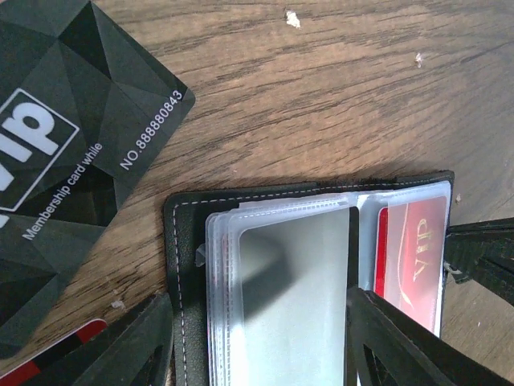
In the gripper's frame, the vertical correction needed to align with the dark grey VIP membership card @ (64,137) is 0.052 m up.
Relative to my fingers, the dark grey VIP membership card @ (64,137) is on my left.
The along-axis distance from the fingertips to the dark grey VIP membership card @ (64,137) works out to 0.006 m.
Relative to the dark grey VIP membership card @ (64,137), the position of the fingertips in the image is lower.
